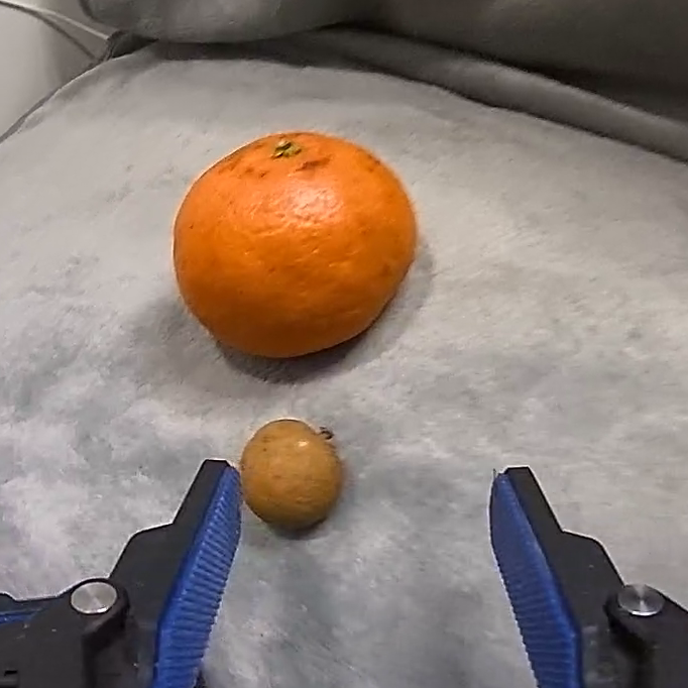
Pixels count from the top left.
What depth would a depth sensor at the camera report for the small brown fruit at pixel column 290, row 476, in mm? No need to be exact.
Answer: 145 mm
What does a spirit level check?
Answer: Whether a surface is level
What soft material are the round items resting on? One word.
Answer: Fabric
Exceeds 100 mm in width: the large orange at pixel column 295, row 247?
Answer: No
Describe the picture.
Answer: An orange citrus fruit and a small round brownish-yellow fruit lie on a soft grey fabric, with two blue-padded gripper fingers in the foreground.
